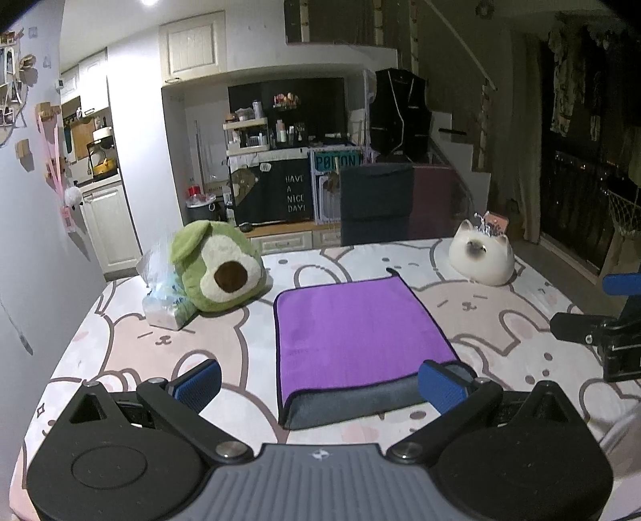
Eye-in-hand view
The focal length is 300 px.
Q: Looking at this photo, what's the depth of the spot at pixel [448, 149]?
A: Estimated at 205.1 cm.
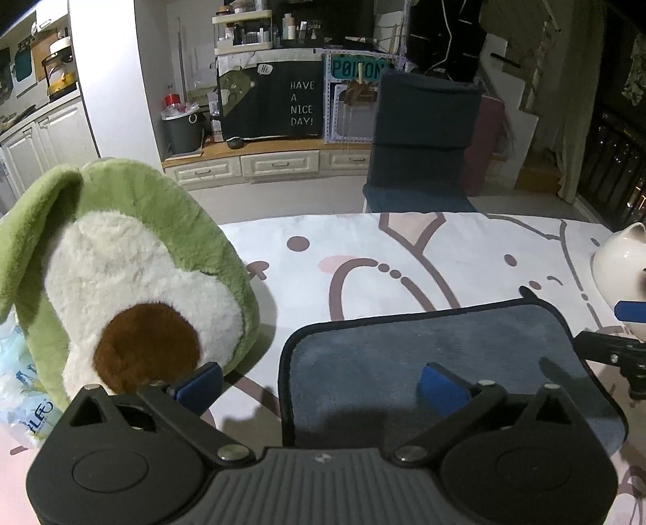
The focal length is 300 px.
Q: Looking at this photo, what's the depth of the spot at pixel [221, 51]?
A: Estimated at 119.7 cm.
